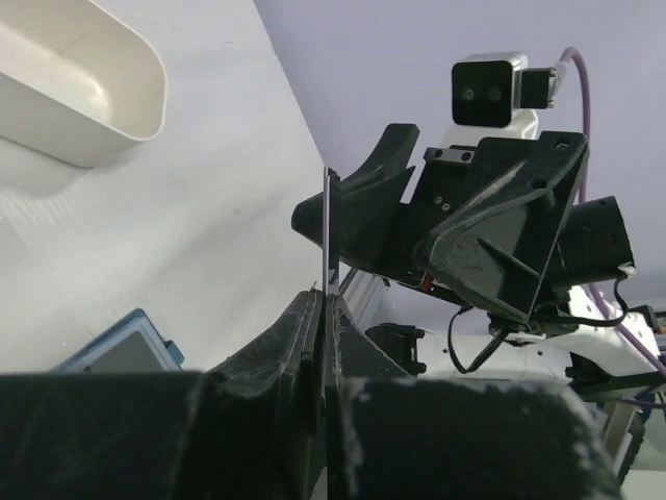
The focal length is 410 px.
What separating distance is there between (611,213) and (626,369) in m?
0.250

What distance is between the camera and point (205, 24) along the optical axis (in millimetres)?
550

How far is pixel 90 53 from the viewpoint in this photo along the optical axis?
357 millimetres

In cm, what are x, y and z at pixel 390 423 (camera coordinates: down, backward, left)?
(1.3, -3.2, -0.5)

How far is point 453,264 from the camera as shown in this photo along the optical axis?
0.164 metres

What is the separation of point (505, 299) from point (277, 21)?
689 millimetres

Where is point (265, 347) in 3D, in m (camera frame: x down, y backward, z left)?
(0.021, -0.091, 0.015)

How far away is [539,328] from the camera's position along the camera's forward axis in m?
0.318

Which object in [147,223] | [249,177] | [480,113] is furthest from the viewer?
[249,177]

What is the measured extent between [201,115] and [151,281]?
0.228m

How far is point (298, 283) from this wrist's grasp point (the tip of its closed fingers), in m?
0.466

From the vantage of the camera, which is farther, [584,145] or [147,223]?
[147,223]

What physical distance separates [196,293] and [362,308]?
1.324ft

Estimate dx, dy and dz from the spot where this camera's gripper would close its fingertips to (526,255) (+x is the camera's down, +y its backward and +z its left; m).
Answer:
(-0.015, -0.045, -0.098)

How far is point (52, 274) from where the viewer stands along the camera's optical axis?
0.319 meters

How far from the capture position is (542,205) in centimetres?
19.4

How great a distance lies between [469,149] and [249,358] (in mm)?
221

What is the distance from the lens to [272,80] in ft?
2.183

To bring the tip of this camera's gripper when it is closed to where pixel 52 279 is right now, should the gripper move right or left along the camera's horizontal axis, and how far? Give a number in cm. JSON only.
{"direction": "left", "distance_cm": 21.6}

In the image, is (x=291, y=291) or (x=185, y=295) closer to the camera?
(x=185, y=295)

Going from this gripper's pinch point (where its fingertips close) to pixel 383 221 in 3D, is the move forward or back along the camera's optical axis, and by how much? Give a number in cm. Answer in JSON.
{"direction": "forward", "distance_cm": 9.6}

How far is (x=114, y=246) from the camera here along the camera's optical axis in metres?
0.369

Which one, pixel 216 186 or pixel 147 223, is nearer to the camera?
pixel 147 223

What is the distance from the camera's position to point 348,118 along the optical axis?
0.734m

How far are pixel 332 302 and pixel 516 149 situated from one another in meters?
0.162

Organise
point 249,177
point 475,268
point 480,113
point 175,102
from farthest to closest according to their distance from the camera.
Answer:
point 249,177 > point 175,102 > point 480,113 > point 475,268

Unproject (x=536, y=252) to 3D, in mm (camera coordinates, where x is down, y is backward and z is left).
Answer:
(-1, -194, -98)
